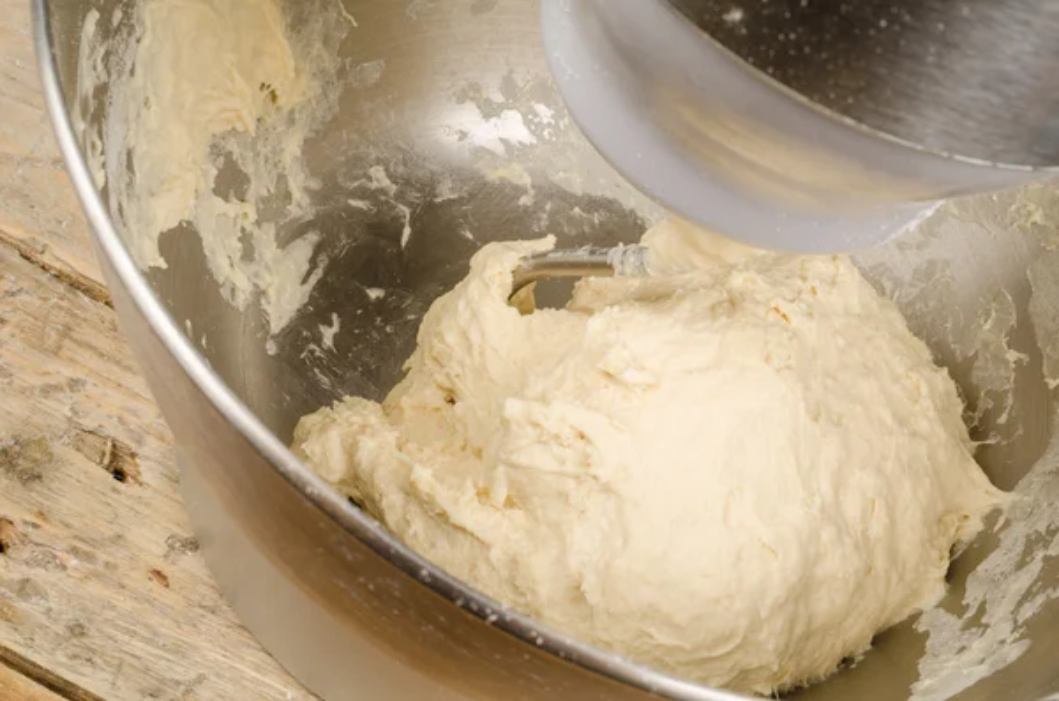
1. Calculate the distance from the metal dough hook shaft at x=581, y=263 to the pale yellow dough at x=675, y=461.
6.9 centimetres.
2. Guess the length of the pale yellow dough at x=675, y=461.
16.9 centimetres.
